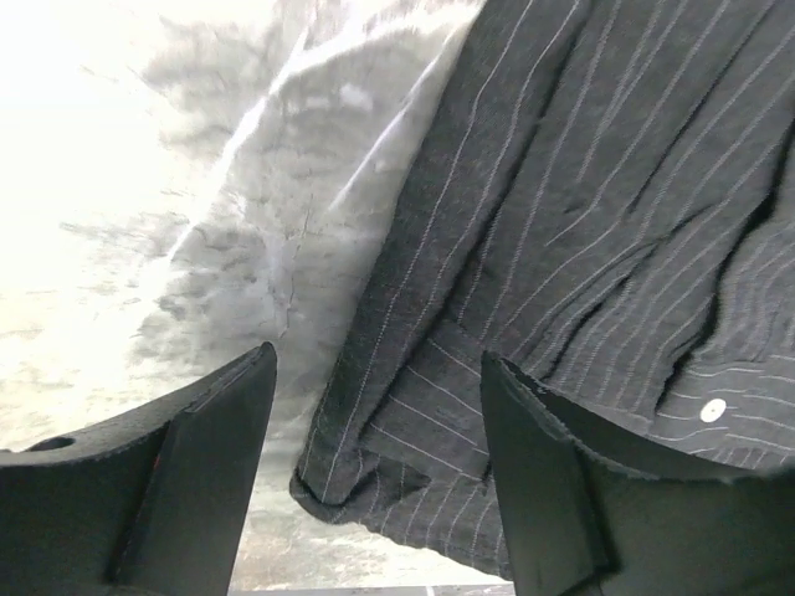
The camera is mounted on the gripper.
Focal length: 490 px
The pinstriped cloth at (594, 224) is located 7.8 cm from the end effector's fingertips.
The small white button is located 15.6 cm from the end effector's fingertips.
